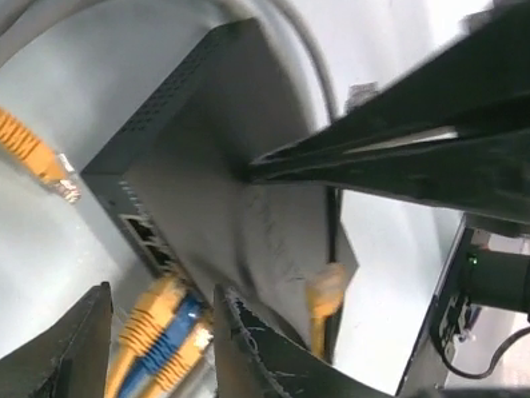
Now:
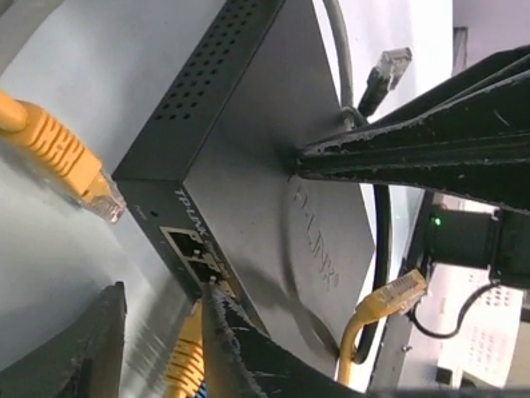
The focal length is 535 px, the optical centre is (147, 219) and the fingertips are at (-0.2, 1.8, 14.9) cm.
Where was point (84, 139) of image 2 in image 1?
[51, 139]
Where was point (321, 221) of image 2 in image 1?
[283, 229]
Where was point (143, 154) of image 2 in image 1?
[105, 155]
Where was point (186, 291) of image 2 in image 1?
[151, 273]
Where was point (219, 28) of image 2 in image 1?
[186, 63]
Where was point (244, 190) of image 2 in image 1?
[192, 190]
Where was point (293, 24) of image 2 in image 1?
[246, 60]
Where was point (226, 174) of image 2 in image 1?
[172, 174]
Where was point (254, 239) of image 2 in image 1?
[203, 232]
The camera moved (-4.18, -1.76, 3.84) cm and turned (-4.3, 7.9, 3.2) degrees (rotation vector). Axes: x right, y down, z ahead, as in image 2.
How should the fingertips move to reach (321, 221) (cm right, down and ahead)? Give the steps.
Same point in image 1: (283, 229)
Lens distortion: small
Without the rotation = (283, 229) rotated by (4.3, -7.9, -3.2) degrees = (206, 184)
Disparity in x = 206 - 321 = -115 px
Pixels from centre = 206 - 147 = 59 px
Depth = (focal length * move right - pixels from centre * move ahead) / disparity = (535 * (-4.18) - 59 * 3.84) / (-115) = (-2236.3 - 226.56) / (-115) = -2462.86 / (-115) = 21.4 cm
Right of the camera = (x - centre x) * depth / focal length = (321 - 147) * 21.4 / 535 = 7.0 cm
Down from the camera = (y - centre y) * depth / focal length = (221 - 219) * 21.4 / 535 = 0.1 cm
Offset = (right, down, depth) - fingertips = (7.0, 0.1, 21.4) - (-0.2, 1.8, 14.9) = (7.2, -1.7, 6.5) cm
Between the fingers? no
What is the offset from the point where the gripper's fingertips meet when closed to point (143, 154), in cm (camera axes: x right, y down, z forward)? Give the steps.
Same point in image 1: (105, 155)
Lens distortion: small
Without the rotation = (105, 155) rotated by (4.3, -7.9, -3.2) degrees = (24, 117)
Disparity in x = 24 - 143 = -119 px
Pixels from centre = 24 - 147 = -123 px
Depth = (focal length * move right - pixels from centre * move ahead) / disparity = (535 * (-4.18) - (-123) * 3.84) / (-119) = (-2236.3 - (-472.32)) / (-119) = -1763.98 / (-119) = 14.8 cm
Right of the camera = (x - centre x) * depth / focal length = (143 - 147) * 14.8 / 535 = -0.1 cm
Down from the camera = (y - centre y) * depth / focal length = (154 - 219) * 14.8 / 535 = -1.8 cm
Offset = (right, down, depth) - fingertips = (-0.1, -1.8, 14.8) - (-0.2, 1.8, 14.9) = (0.1, -3.6, -0.1) cm
Between the fingers? no
